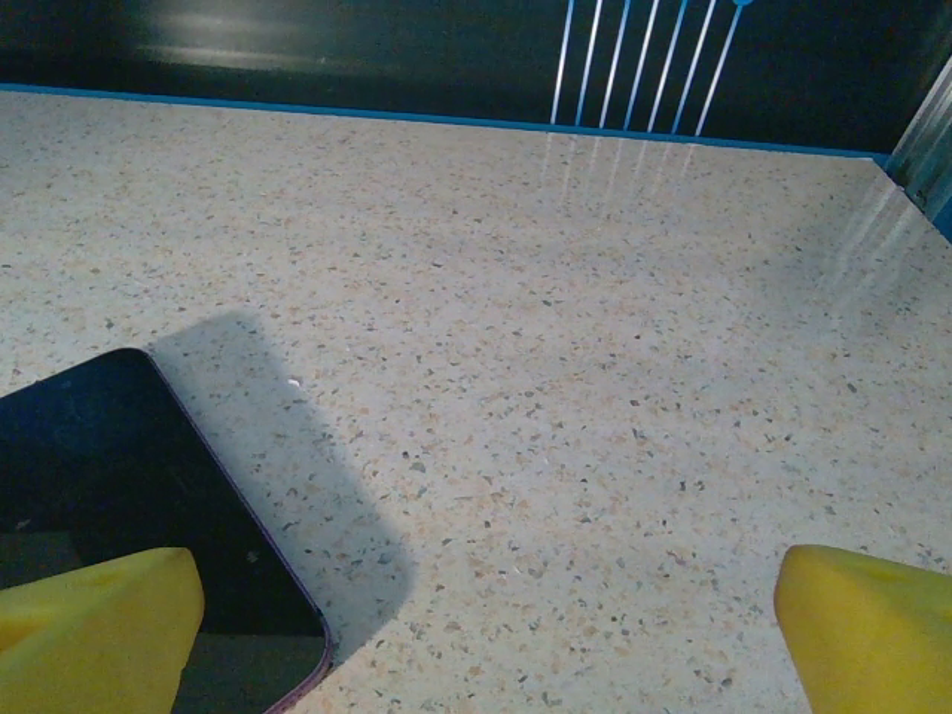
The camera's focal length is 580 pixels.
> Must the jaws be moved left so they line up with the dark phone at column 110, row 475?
yes
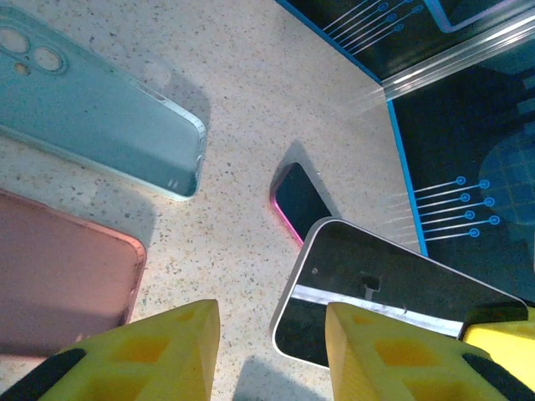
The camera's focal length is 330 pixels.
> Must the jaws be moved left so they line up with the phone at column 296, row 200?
no
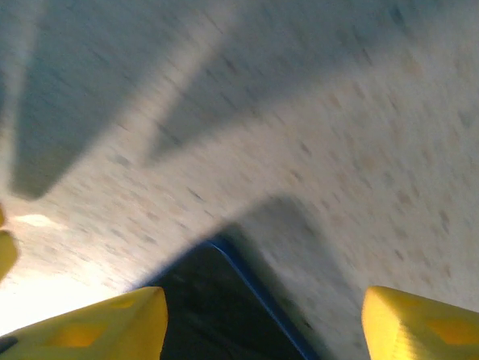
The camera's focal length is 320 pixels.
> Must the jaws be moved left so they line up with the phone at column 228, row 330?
yes
